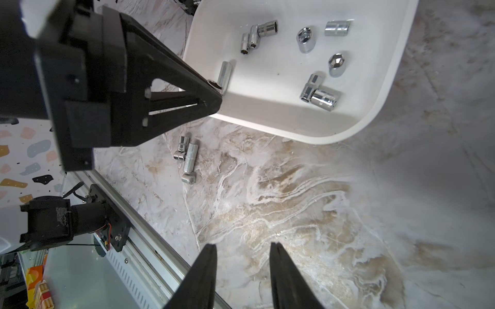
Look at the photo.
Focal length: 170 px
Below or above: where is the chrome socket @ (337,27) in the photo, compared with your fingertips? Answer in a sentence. The chrome socket @ (337,27) appears above the fingertips in the photo.
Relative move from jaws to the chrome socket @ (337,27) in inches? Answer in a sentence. The three-part move needed to put the fingertips on the chrome socket @ (337,27) is 4.3 in to the right, 4.8 in up and 7.3 in forward.
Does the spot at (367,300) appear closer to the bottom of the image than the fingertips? Yes.
